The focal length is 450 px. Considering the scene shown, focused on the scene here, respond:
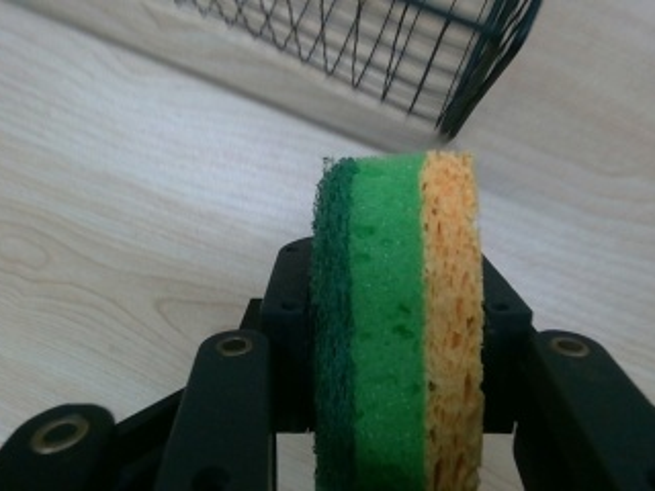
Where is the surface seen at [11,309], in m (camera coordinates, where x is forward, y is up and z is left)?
(0.196, -0.028, 0.138)

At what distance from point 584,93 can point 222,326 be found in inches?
7.39

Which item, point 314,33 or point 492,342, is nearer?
point 492,342

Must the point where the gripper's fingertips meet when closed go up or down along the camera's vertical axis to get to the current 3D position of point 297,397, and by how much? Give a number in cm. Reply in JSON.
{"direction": "down", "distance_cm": 1.9}

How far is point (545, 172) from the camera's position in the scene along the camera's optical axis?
0.189 m

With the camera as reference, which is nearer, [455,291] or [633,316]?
[455,291]

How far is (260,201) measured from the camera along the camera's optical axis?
0.638 ft

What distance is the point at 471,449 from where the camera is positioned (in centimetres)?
6.9

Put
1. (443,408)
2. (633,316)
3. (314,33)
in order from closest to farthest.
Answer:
(443,408)
(633,316)
(314,33)

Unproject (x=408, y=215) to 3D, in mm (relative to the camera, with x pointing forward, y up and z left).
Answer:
(72, 5, -13)

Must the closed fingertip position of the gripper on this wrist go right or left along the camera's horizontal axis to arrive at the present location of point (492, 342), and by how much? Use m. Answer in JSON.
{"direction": "right", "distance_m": 0.017}

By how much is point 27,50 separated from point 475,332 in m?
0.237

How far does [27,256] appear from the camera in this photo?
198 mm

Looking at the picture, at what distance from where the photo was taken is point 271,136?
0.197 meters

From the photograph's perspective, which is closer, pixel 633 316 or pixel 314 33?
pixel 633 316

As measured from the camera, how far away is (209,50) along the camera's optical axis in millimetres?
203

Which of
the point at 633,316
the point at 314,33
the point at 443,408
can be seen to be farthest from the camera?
the point at 314,33

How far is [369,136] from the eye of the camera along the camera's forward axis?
19.5cm

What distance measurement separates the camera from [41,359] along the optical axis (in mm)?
193

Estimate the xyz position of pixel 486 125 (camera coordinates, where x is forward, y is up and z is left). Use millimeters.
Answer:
(192, 52, -70)

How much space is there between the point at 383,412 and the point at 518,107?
0.169 meters

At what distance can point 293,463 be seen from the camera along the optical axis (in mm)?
183

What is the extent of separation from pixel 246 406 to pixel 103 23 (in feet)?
0.701

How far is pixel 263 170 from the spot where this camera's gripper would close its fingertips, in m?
0.102

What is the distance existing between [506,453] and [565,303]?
66 mm

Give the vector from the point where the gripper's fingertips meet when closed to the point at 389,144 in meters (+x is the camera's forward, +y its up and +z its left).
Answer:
(0.082, 0.053, -0.016)
